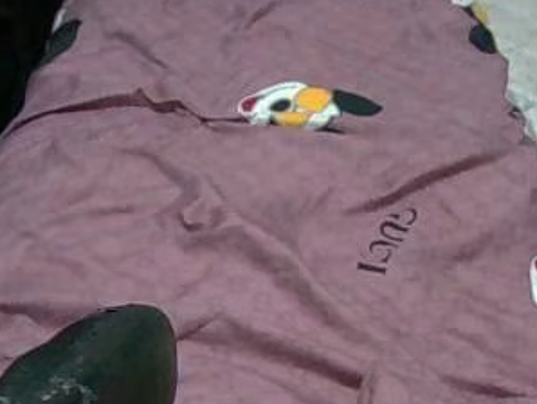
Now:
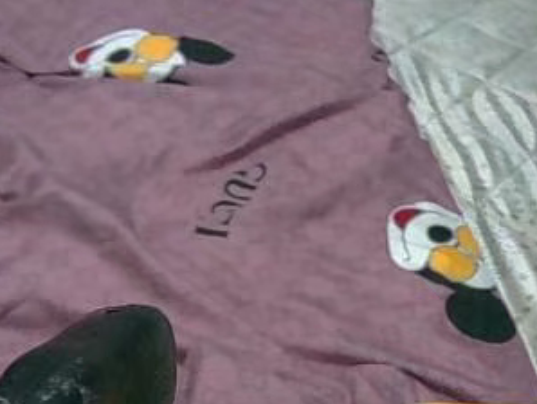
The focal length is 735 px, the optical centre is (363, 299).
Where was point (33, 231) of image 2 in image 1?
[216, 259]
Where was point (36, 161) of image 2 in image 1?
[217, 197]
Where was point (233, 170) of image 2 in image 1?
[387, 213]
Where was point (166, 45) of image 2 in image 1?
[322, 97]
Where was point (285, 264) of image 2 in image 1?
[438, 301]
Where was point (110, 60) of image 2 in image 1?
[273, 109]
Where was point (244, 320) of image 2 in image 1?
[403, 349]
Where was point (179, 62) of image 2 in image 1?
[334, 112]
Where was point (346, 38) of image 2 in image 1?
[485, 96]
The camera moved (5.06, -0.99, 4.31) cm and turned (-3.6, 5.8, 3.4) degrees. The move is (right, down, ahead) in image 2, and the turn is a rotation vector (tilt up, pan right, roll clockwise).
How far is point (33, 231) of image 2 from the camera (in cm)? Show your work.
In image 1: (216, 259)
Lens distortion: small
With the camera's turn undone = (216, 259) rotated by (3.6, -5.8, -3.4) degrees = (132, 222)
Disparity in x = 132 − 33 = 99 px
Pixels from centre = 132 − 363 = -231 px
Depth = (focal length × move right − pixels from centre × move ahead) ÷ disparity = (735 × 5.06 − (-231) × 4.31) ÷ 99 = (3719.1 − (-995.61)) ÷ 99 = 4714.71 ÷ 99 = 47.6 cm
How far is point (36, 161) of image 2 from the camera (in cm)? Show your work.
In image 1: (217, 197)
Lens distortion: small
With the camera's turn undone = (217, 197) rotated by (3.6, -5.8, -3.4) degrees = (128, 158)
Disparity in x = 128 − 36 = 92 px
Pixels from centre = 128 − 363 = -235 px
Depth = (focal length × move right − pixels from centre × move ahead) ÷ disparity = (735 × 5.06 − (-235) × 4.31) ÷ 92 = (3719.1 − (-1012.85)) ÷ 92 = 4731.95 ÷ 92 = 51.4 cm
